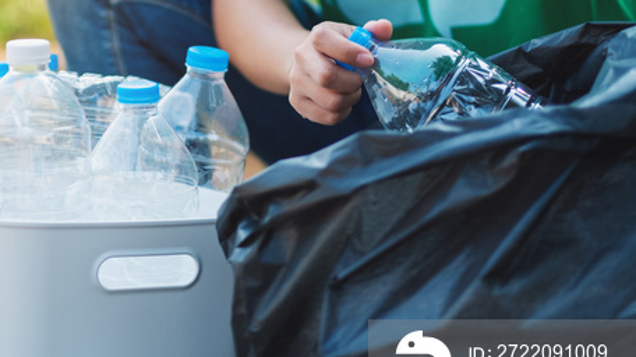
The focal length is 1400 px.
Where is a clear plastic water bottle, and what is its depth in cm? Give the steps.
Pixel: (435, 82)
Edge pixels: (359, 70), (546, 101)
Size in pixels = sqrt((546 - 359)^2 + (101 - 70)^2) = 190 px
True size ≈ 15.4 cm
Depth = focal length * true size / size in pixels = 1400 * 15.4 / 190 = 113.5 cm
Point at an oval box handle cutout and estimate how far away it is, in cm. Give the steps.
Pixel: (148, 272)
Edge pixels: (98, 274), (198, 269)
Size in pixels = sqrt((198 - 98)^2 + (274 - 269)^2) = 100 px
True size ≈ 7.6 cm
Depth = focal length * true size / size in pixels = 1400 * 7.6 / 100 = 106.4 cm
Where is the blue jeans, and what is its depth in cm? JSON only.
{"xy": [161, 16], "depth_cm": 137.4}
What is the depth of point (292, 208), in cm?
91.0
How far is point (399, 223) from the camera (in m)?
0.896
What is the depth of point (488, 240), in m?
0.890
